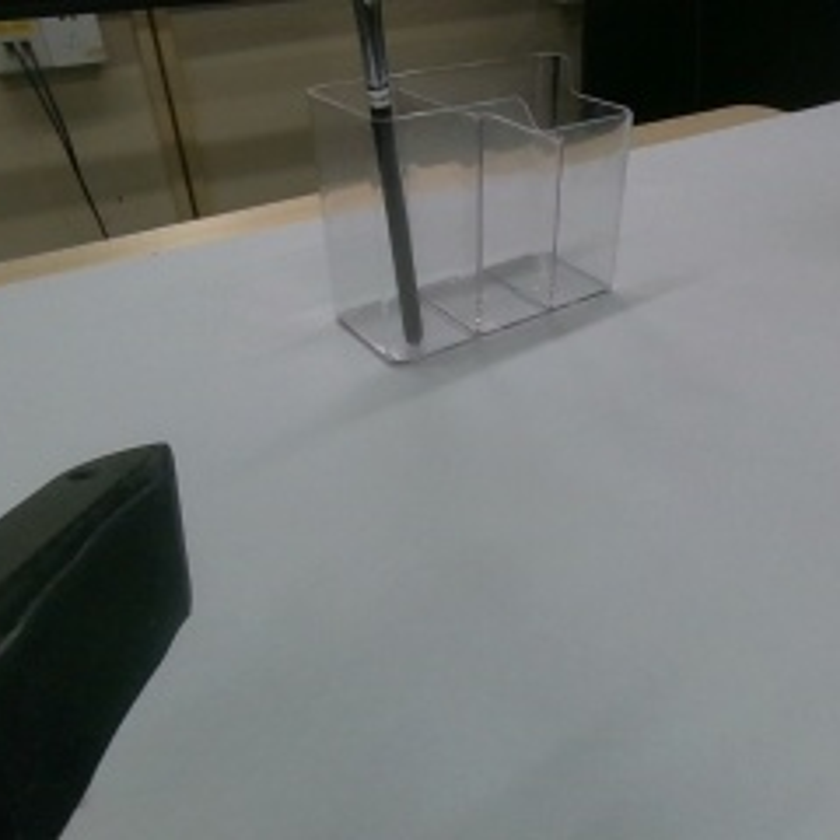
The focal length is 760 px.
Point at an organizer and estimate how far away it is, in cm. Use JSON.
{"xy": [512, 148], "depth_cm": 29.5}
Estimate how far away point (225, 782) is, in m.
0.175
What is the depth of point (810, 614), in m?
0.212
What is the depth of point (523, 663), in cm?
20.0
